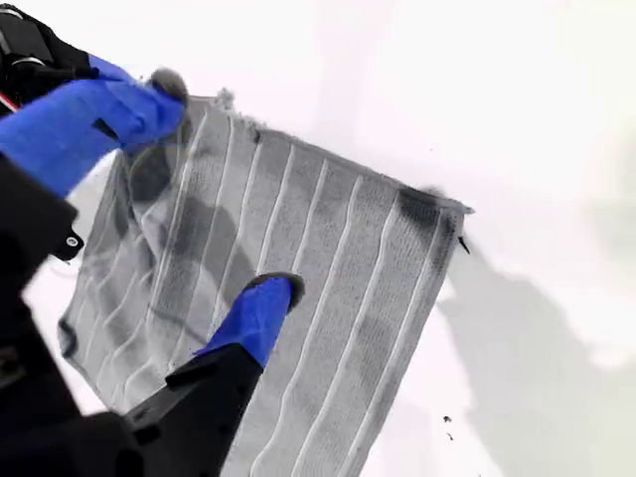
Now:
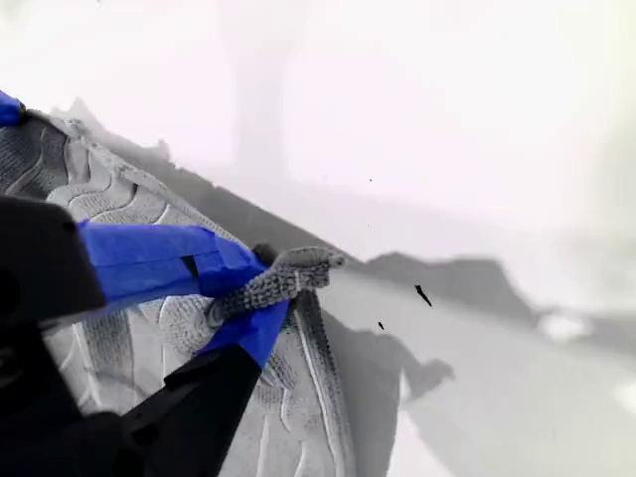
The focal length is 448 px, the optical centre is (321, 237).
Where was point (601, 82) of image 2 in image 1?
out of view
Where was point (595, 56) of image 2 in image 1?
out of view
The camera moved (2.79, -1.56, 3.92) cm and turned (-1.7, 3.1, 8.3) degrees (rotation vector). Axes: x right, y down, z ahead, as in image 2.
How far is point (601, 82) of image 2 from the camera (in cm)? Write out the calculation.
Same point in image 1: out of view, so can't triangulate
Estimated depth: about 12.0 cm
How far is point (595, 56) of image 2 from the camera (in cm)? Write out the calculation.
Same point in image 1: out of view, so can't triangulate
Estimated depth: about 11.9 cm
